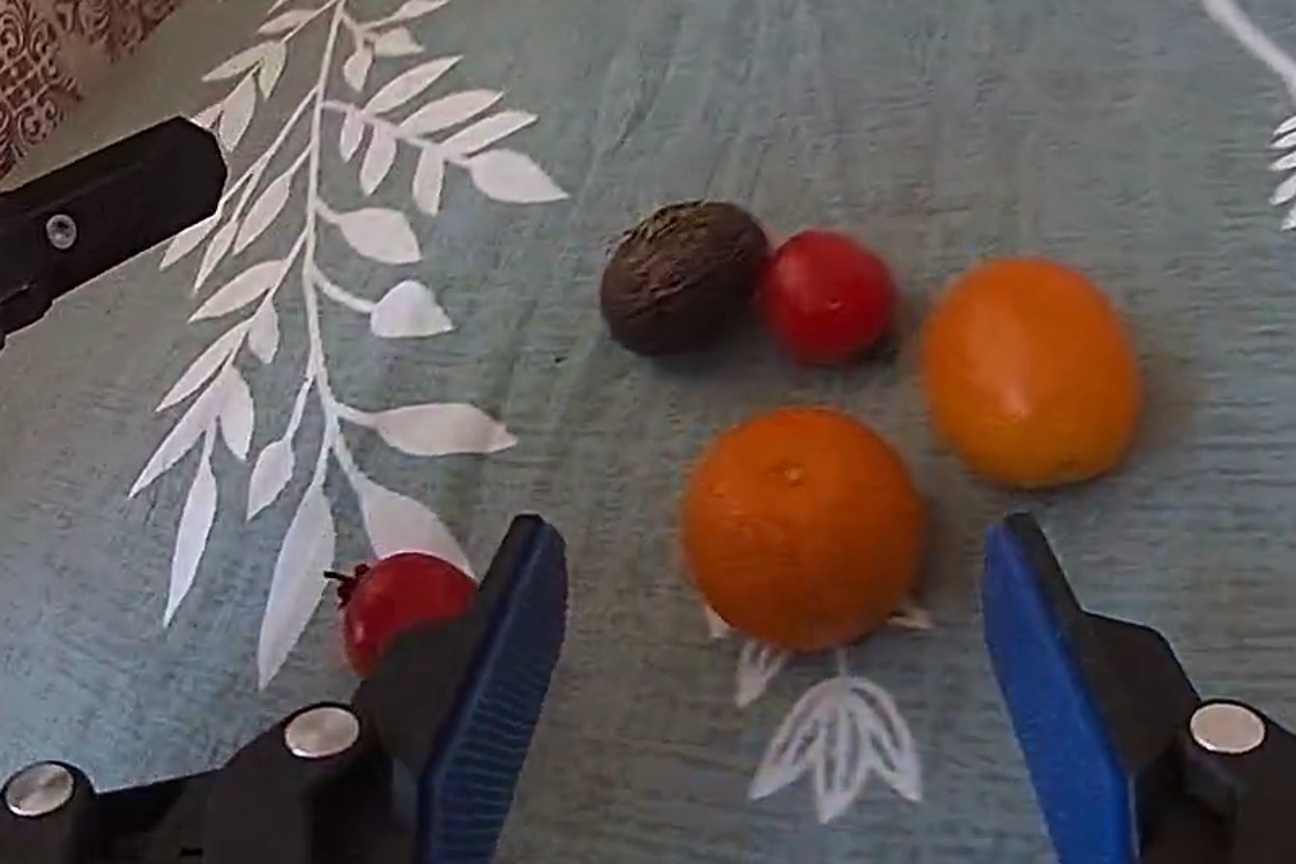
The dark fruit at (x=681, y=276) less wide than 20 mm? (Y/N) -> N
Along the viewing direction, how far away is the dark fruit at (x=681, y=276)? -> 200 mm
